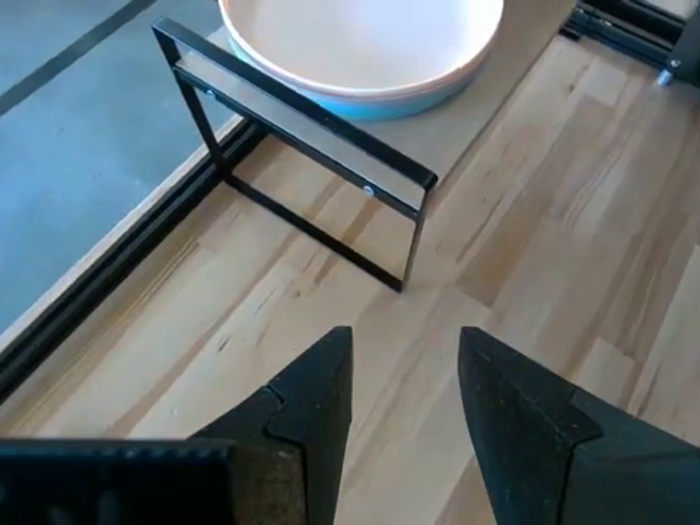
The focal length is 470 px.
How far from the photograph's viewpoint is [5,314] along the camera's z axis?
4.240 ft

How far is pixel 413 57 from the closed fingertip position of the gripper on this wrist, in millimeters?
269

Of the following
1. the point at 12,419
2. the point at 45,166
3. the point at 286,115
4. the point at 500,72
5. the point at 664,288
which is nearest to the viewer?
the point at 286,115

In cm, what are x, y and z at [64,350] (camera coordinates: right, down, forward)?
(-23.1, 7.2, 39.0)

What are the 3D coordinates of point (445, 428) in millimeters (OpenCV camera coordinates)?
(75, 129, 365)

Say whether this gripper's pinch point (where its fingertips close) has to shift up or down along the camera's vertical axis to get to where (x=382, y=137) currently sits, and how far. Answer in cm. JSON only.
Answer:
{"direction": "up", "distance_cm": 9.9}

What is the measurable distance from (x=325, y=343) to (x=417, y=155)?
22.2 centimetres

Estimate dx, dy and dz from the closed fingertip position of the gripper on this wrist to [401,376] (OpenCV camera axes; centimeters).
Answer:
(2.8, 7.3, 27.3)

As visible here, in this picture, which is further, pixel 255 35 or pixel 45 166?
pixel 45 166

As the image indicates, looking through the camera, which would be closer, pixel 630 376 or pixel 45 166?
pixel 630 376

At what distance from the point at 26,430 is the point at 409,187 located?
13.31 inches

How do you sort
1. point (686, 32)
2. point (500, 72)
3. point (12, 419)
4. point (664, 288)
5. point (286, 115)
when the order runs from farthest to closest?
point (686, 32) > point (664, 288) > point (12, 419) > point (500, 72) > point (286, 115)

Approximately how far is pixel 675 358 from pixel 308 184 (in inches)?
14.32

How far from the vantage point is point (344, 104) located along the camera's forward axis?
0.928 ft

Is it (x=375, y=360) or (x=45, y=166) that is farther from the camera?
(x=45, y=166)

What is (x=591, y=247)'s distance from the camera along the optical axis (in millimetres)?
436

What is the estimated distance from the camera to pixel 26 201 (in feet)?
4.741

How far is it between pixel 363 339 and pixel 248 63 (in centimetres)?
22.6

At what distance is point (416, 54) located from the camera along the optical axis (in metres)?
0.324

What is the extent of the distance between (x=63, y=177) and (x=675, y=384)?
1.638 metres

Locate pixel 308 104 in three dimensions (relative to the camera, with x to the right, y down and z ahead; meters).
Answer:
(-0.023, -0.089, 0.267)

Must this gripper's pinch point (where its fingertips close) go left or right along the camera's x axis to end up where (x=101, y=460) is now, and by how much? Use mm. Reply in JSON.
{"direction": "left", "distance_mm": 33}

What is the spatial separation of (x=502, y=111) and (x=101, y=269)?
425 mm

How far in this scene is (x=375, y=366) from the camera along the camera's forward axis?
385 mm

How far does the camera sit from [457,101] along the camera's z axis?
31.5cm

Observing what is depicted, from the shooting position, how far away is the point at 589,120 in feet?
1.655

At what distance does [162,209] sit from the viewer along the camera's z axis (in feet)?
1.413
